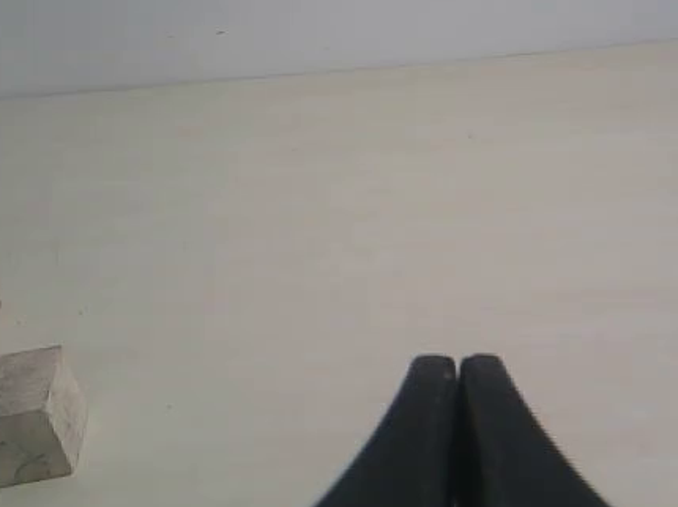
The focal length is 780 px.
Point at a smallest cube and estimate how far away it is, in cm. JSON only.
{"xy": [13, 418], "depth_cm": 30.7}
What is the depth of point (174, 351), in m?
0.389
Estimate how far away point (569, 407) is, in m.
0.351
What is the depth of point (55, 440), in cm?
31.8
